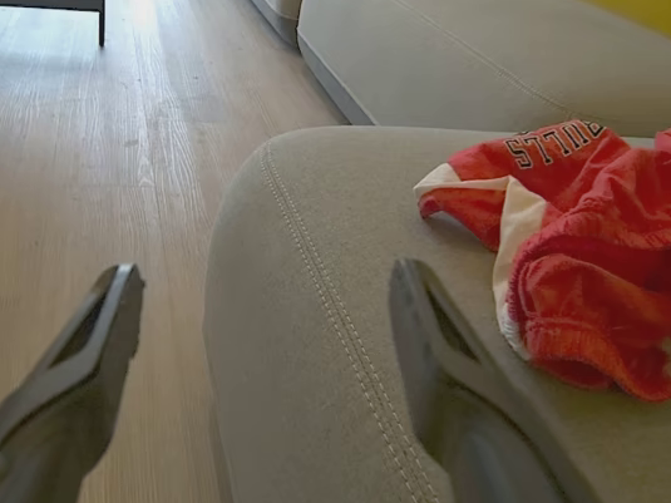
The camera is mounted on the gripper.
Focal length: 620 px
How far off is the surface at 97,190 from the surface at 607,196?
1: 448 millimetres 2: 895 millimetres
2: 895 millimetres
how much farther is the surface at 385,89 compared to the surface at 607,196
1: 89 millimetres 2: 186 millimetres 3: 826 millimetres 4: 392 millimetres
3: 826 millimetres
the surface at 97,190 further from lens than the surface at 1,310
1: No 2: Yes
2: Yes
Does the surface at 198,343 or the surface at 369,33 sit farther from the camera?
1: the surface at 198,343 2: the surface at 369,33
2: the surface at 369,33
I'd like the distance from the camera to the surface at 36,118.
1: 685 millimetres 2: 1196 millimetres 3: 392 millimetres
2: 1196 millimetres
